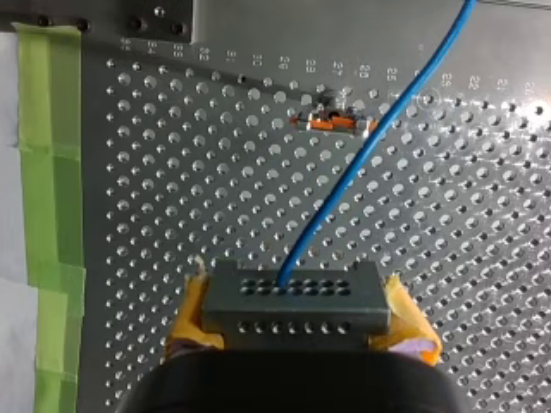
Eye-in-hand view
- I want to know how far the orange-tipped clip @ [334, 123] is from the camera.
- 23.9 centimetres
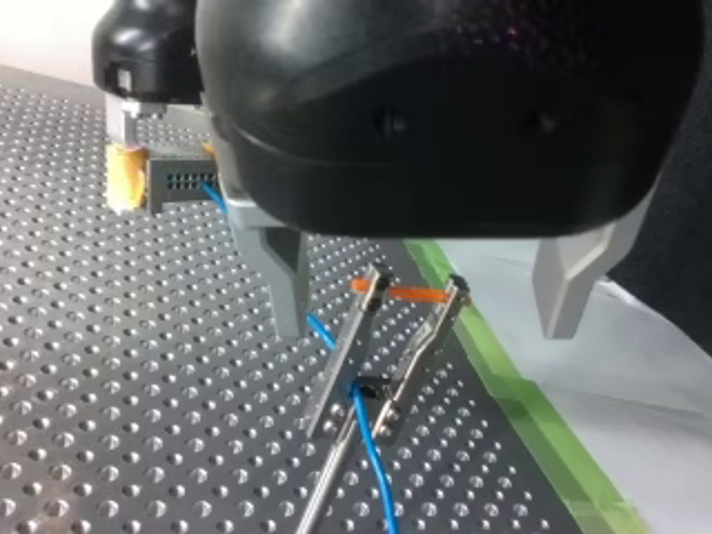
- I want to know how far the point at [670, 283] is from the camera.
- 79.4 centimetres
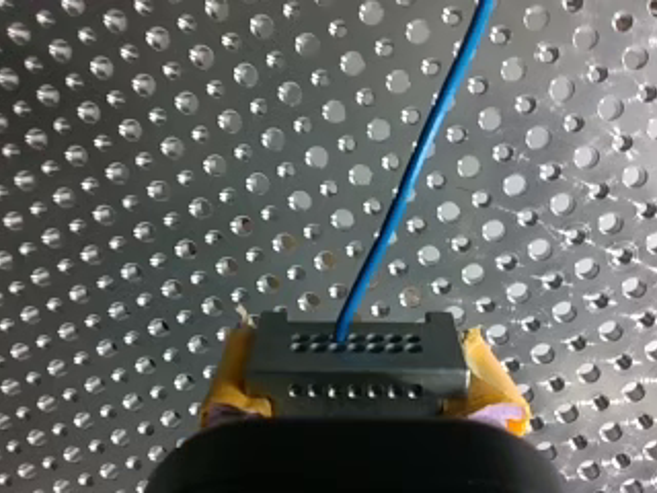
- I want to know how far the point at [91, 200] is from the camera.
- 28.2 centimetres
